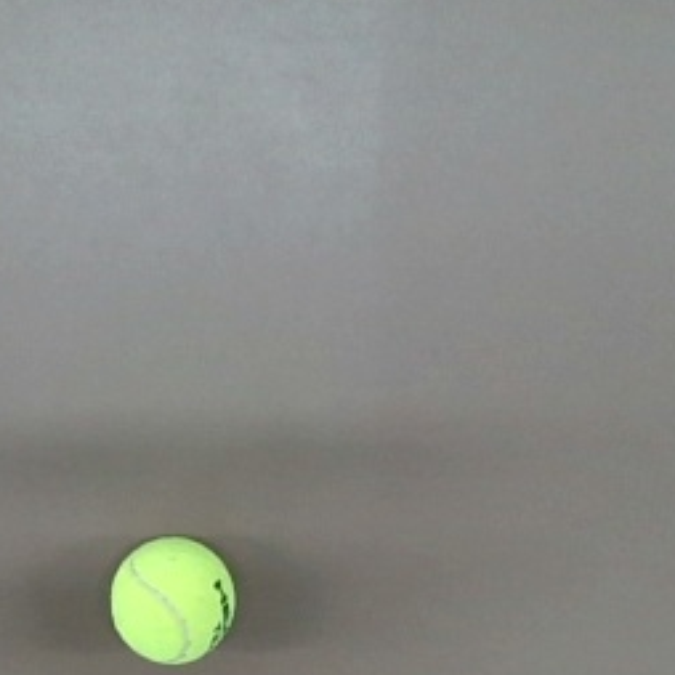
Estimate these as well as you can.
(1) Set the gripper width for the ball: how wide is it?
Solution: It's about 65 mm across.
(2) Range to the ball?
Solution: About 510 mm from the camera.
